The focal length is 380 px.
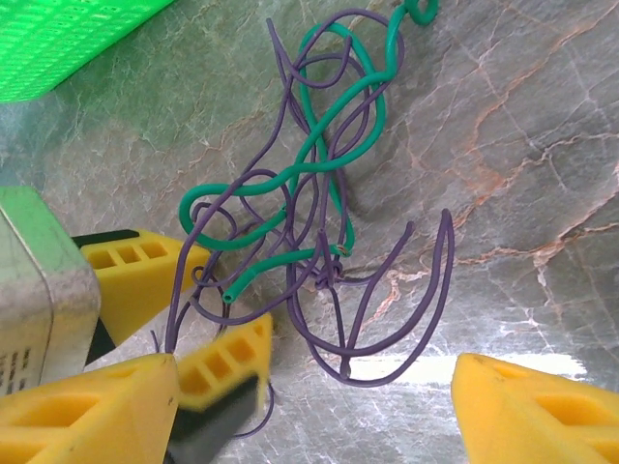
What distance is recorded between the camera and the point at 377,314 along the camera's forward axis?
14.6cm

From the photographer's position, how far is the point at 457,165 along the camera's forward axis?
12.1 cm

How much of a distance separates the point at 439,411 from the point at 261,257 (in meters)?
0.095

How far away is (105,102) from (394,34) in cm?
18.1

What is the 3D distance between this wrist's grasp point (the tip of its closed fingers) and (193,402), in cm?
5.1

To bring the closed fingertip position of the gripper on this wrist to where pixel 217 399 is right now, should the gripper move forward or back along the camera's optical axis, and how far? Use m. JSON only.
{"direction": "forward", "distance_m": 0.032}

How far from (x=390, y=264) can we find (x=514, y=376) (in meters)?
0.066

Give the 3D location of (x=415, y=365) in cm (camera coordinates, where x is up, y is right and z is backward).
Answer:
(-5.1, 3.8, -14.1)

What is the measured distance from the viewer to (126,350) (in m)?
0.255

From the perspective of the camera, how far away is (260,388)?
0.142m

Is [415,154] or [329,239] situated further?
[329,239]

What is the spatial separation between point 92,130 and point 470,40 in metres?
0.221

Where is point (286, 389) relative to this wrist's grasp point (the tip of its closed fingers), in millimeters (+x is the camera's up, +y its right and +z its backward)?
(-41, -13, -85)

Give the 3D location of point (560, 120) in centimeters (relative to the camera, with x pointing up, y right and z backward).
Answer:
(3.0, 6.9, -10.4)

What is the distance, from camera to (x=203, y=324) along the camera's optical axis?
0.672 ft

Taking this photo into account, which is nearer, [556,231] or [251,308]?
[556,231]

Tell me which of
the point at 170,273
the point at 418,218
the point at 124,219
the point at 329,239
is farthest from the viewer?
the point at 124,219

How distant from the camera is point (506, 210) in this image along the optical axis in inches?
4.55

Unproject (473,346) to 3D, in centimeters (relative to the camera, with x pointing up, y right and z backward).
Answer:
(-4.0, 5.4, -12.8)

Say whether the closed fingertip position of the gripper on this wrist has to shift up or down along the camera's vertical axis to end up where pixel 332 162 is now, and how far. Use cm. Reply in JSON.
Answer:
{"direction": "up", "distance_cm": 5.7}

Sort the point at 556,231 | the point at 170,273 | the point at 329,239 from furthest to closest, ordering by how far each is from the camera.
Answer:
the point at 170,273 → the point at 329,239 → the point at 556,231

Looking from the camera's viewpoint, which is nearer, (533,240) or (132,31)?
(533,240)

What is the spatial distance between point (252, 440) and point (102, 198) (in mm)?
172

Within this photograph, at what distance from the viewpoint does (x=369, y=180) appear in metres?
0.139

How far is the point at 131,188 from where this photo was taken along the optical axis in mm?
221

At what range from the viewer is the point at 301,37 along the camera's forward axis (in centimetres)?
14.4

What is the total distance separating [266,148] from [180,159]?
0.191ft
